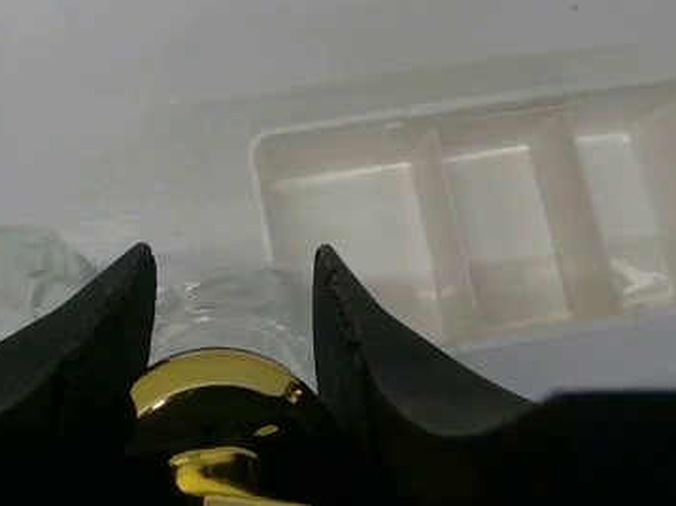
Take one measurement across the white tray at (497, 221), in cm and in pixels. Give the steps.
Real size ≈ 15.6 cm
Opposite edges: (505, 106), (532, 335)
Size in pixels = sqrt((532 - 505)^2 + (335 - 106)^2) = 231 px
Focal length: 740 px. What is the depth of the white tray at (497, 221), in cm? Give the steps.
Depth = focal length * real size / size in pixels = 740 * 15.6 / 231 = 50.0 cm
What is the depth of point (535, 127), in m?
0.491
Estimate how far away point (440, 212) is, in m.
0.507
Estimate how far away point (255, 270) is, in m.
0.493
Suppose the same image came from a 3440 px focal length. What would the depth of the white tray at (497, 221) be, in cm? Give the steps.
Depth = focal length * real size / size in pixels = 3440 * 15.6 / 231 = 232.3 cm
